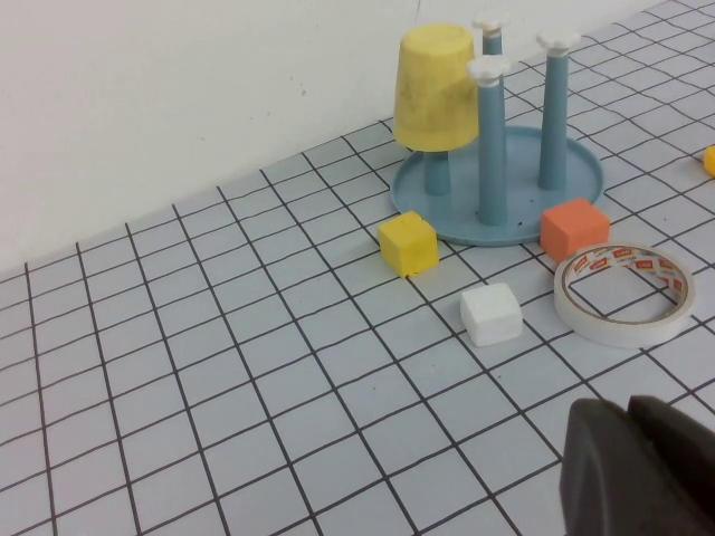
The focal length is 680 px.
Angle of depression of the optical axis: 39 deg
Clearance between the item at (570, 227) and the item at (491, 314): 67 millimeters
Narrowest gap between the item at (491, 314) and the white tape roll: 29 millimeters
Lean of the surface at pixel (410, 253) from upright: 3 deg
